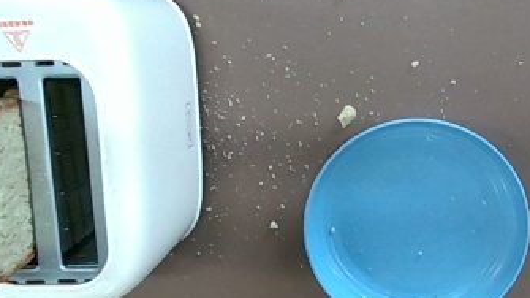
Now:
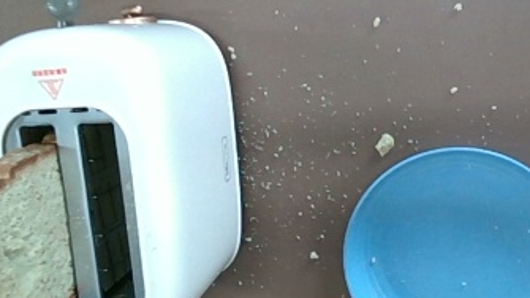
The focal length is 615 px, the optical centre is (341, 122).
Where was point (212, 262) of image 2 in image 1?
[173, 227]
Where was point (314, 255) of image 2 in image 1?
[273, 225]
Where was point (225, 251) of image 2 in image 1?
[185, 218]
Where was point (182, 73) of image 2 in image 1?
[150, 33]
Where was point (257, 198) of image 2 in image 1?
[218, 168]
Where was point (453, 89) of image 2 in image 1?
[414, 63]
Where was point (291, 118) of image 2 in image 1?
[255, 87]
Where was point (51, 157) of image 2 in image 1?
[14, 111]
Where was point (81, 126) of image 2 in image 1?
[46, 80]
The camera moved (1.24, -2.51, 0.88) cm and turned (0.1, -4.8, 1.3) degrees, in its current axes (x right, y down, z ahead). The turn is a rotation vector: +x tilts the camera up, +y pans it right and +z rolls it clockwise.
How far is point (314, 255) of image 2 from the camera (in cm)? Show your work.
In image 1: (273, 225)
Lens distortion: small
Without the rotation = (273, 225) rotated by (-0.1, 4.8, -1.3) degrees = (327, 226)
Shift in y = 226 - 255 = -29 px
Pixels from centre = 226 - 122 = 104 px
Depth = (focal length * move down - pixels from centre * move ahead) / shift = (615 * (-2.51) - 104 * 0.88) / (-29) = (-1543.65 - 91.52) / (-29) = -1635.17 / (-29) = 56.4 cm
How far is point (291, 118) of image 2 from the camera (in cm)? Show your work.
In image 1: (255, 87)
Lens distortion: small
Without the rotation = (255, 87) rotated by (-0.1, 4.8, -1.3) degrees = (306, 90)
Shift in y = 90 - 118 = -28 px
Pixels from centre = 90 - 122 = -32 px
Depth = (focal length * move down - pixels from centre * move ahead) / shift = (615 * (-2.51) - (-32) * 0.88) / (-28) = (-1543.65 - (-28.16)) / (-28) = -1515.49 / (-28) = 54.1 cm
